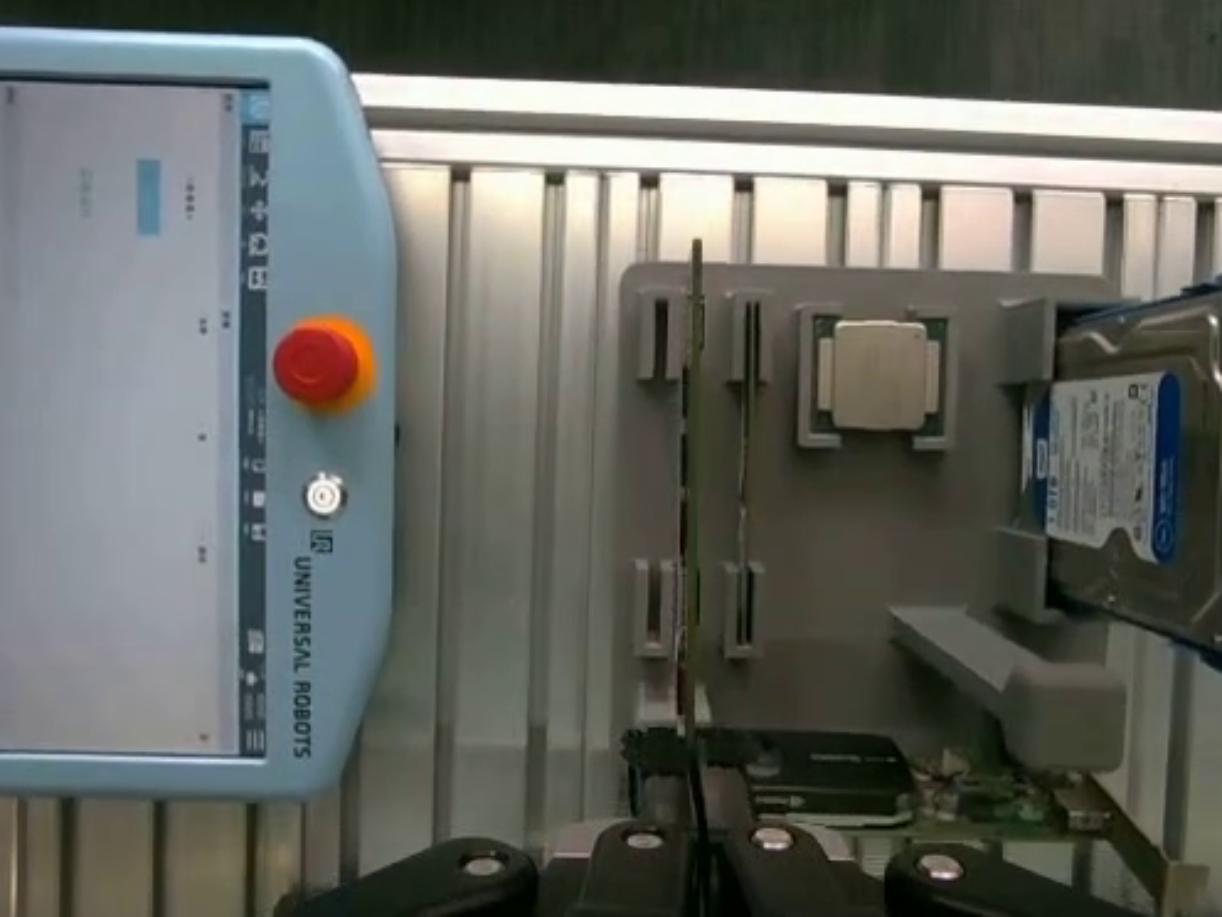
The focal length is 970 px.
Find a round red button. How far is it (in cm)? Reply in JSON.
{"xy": [316, 363], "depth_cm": 35.0}
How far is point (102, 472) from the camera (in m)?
0.377
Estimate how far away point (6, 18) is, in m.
1.228
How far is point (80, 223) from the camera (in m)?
0.369
